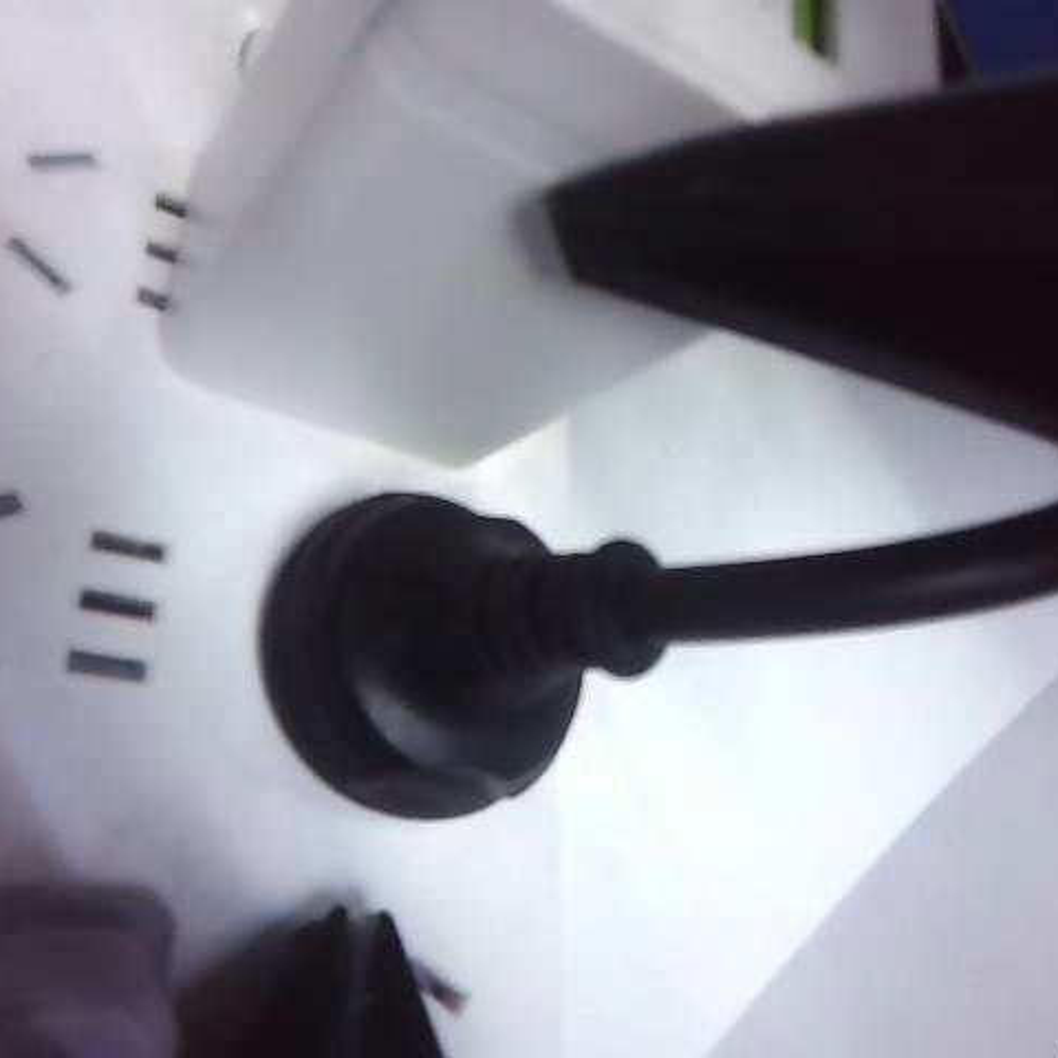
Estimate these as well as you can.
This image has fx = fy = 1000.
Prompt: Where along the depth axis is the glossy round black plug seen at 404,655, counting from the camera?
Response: 9.9 cm

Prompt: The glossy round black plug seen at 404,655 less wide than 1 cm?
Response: no

